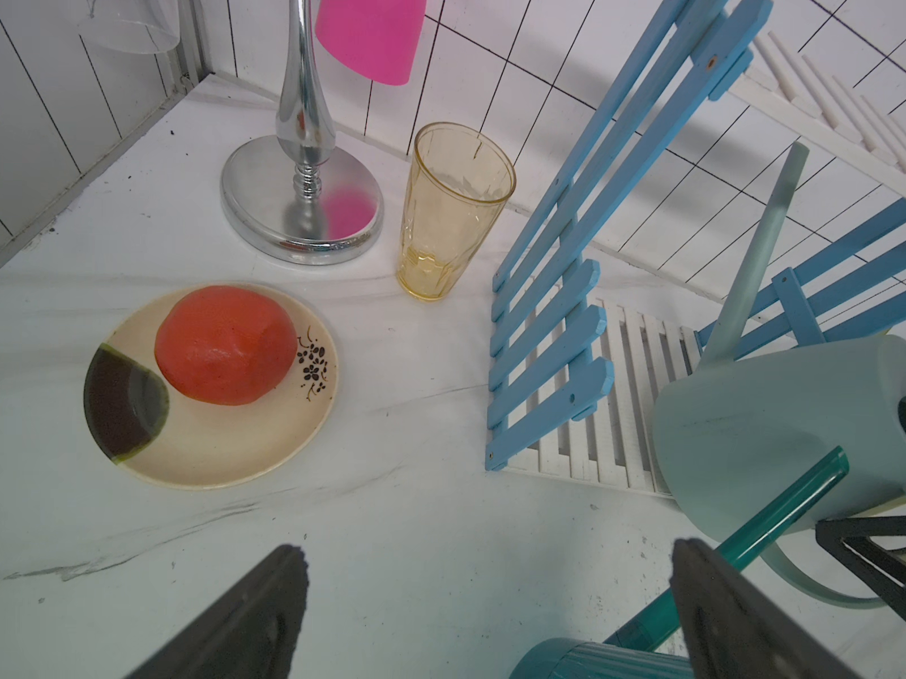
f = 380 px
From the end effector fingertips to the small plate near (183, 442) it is 25.2 cm.
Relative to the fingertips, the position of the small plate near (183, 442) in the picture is higher.
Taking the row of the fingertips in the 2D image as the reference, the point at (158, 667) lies below it.
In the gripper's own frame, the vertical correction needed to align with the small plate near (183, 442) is 8.4 cm down.
